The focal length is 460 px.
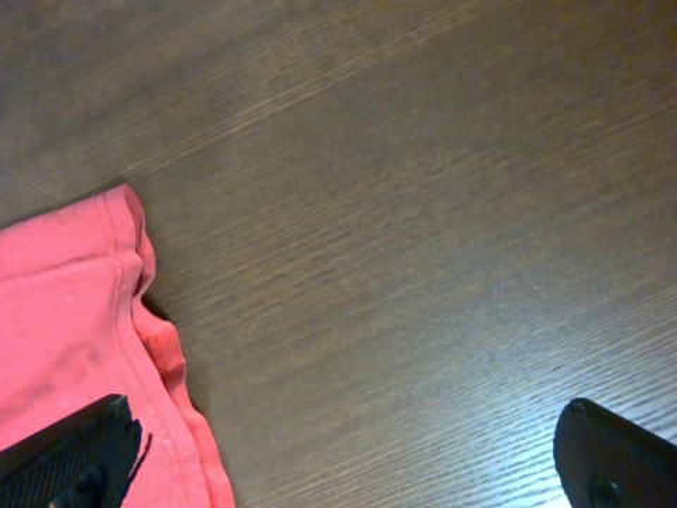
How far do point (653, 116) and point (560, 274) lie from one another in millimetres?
105

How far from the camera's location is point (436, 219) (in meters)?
0.262

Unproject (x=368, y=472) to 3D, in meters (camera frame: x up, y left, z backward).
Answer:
(-0.126, -0.018, -0.264)

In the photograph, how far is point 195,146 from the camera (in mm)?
267

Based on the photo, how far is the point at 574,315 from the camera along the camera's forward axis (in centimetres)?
25.8

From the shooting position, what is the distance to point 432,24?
262 mm

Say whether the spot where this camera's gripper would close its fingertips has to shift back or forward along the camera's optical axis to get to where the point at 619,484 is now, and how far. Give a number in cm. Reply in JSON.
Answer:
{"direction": "back", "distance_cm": 2.1}

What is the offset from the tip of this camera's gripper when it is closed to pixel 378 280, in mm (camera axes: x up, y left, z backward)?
(20, -22, -168)

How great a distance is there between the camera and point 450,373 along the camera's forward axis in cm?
26.2

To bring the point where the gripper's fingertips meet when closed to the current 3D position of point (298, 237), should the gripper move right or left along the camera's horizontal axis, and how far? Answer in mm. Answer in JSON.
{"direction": "left", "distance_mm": 24}

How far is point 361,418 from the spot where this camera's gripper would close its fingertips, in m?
0.180

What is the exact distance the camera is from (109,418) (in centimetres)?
8.6

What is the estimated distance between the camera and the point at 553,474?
260 millimetres

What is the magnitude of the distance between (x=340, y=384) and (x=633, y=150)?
21.5 cm

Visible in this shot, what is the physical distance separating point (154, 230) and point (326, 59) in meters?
0.141

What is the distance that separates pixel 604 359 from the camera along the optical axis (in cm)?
25.8

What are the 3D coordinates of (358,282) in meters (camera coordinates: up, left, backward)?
(-0.017, -0.012, -0.264)

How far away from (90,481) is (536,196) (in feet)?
0.816

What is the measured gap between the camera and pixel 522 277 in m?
0.260

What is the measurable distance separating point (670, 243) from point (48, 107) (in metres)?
0.370

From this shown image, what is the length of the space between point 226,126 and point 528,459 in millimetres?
259

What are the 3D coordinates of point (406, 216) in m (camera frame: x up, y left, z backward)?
(0.021, -0.039, -0.262)
